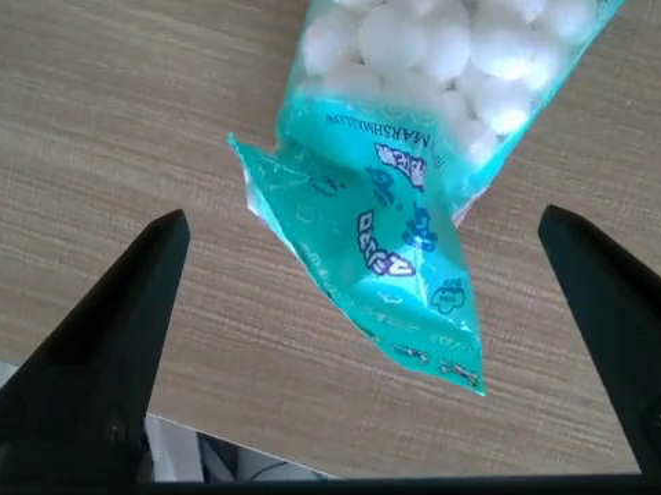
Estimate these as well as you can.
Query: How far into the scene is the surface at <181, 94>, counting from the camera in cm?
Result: Approximately 23.8 centimetres
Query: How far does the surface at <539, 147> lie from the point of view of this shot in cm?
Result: Approximately 22.5 centimetres
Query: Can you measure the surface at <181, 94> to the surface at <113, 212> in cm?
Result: Approximately 7.5 centimetres
